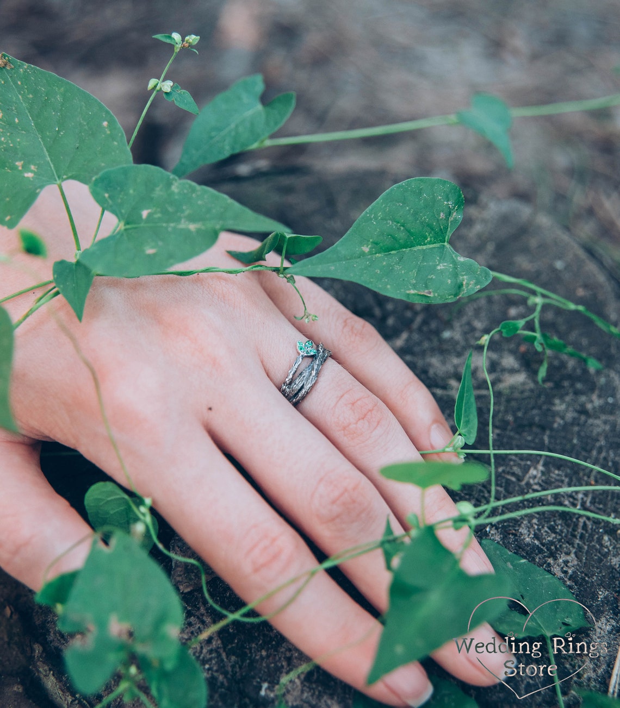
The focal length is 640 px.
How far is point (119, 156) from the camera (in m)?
0.179
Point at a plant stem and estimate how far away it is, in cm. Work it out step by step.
Location: (152, 98)
Endpoints: (128, 146), (177, 46)
Span in the image = √((177 - 128)² + (146 - 46)²) = 111 px
Real span ≈ 3.1 cm
Distance from the camera = focal length × real span / span in the image = 640 × 3.1 / 111 = 17.9 cm
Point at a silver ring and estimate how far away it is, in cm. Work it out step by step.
Location: (306, 374)
Endpoints: (289, 402), (317, 344)
Span in the image = √((317 - 289)² + (402 - 344)²) = 64 px
Real span ≈ 2.1 cm
Distance from the camera = focal length × real span / span in the image = 640 × 2.1 / 64 = 21.0 cm
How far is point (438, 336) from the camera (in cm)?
24.4
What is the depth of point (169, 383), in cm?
19.2
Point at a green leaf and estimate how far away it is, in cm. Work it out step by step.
Location: (161, 220)
Endpoints: (81, 252), (284, 226)
Span in the image = √((284 - 81)² + (252 - 226)²) = 205 px
Real span ≈ 5.1 cm
Distance from the camera = focal length × real span / span in the image = 640 × 5.1 / 205 = 15.9 cm
